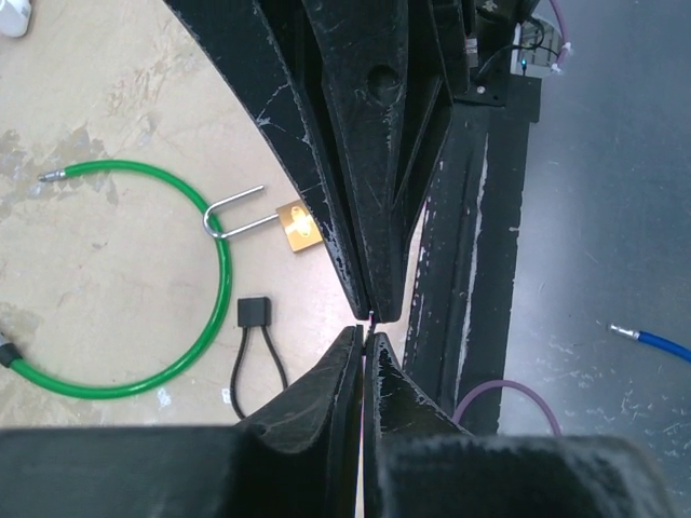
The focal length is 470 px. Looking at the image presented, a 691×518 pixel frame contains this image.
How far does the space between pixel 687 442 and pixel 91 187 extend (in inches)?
28.92

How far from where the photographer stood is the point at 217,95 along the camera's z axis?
1.984 ft

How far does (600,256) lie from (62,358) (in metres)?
0.615

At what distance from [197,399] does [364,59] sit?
0.480 metres

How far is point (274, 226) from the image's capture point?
55.5 cm

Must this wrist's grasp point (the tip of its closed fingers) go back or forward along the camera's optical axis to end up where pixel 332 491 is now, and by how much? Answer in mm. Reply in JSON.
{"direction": "back", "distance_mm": 72}

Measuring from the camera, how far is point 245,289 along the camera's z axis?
21.19 inches

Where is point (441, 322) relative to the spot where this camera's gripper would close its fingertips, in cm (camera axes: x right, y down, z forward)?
(10.1, 4.5, 36.2)

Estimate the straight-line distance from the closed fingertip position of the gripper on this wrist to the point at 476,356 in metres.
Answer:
0.382

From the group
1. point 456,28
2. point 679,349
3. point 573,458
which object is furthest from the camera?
point 679,349

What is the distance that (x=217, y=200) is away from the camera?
56.8 cm

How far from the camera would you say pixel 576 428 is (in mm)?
469

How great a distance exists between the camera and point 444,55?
13.9 centimetres

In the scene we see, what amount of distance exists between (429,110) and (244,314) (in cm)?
40.9

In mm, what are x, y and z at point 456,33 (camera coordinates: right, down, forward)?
(32, -65, 132)

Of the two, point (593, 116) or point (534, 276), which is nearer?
point (534, 276)

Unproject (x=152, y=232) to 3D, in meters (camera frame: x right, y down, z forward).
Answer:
(-0.222, -0.031, 0.563)

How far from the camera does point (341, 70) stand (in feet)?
0.347

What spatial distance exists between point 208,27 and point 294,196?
0.461 metres

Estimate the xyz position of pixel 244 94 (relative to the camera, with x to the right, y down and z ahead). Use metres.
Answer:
(-0.024, -0.040, 0.116)

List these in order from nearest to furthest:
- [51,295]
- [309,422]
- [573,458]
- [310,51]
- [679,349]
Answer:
[573,458], [309,422], [310,51], [679,349], [51,295]

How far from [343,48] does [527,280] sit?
46.6 centimetres

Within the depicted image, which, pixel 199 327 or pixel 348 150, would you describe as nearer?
pixel 348 150

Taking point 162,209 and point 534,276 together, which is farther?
point 162,209

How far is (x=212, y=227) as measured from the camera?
1.819 feet

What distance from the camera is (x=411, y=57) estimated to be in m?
0.133

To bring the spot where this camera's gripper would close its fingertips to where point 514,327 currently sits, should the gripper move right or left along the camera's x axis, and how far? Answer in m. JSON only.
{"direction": "right", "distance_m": 0.182}
